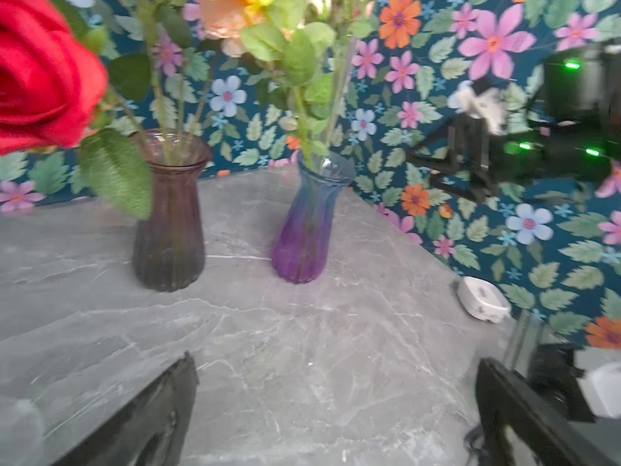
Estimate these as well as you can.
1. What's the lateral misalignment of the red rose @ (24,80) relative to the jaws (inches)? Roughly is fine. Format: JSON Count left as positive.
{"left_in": 5}
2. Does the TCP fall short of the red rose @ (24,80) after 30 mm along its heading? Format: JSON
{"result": true}
